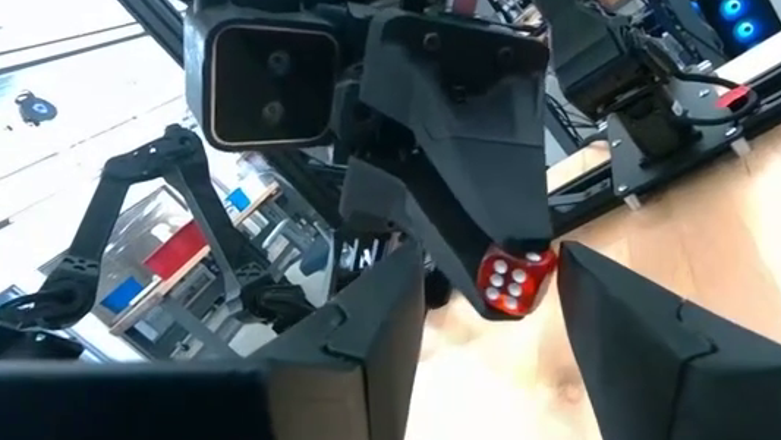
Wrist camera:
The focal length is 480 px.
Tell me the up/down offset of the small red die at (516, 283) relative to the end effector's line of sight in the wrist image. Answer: Down 6 mm
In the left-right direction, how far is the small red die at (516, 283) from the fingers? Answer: Right 5 mm
